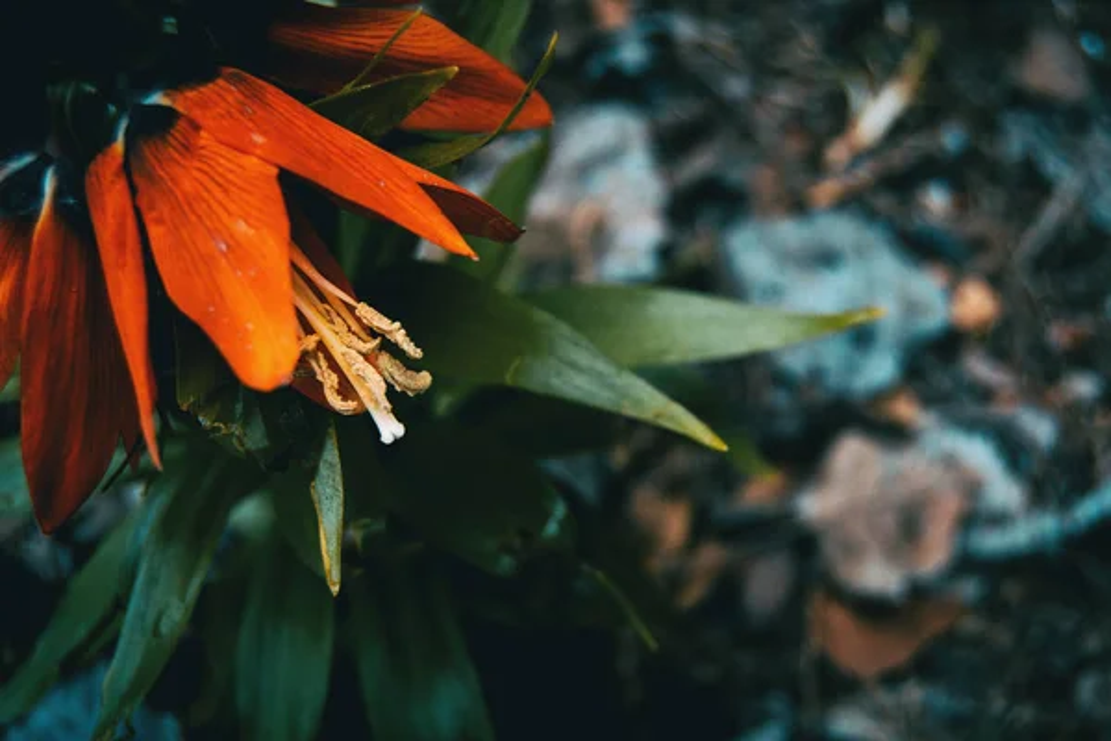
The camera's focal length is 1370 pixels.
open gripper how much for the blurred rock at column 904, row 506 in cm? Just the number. 5.1
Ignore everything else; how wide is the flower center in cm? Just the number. 1.4
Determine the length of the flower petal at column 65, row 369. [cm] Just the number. 4.7
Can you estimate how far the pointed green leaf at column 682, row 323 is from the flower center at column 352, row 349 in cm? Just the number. 8.4
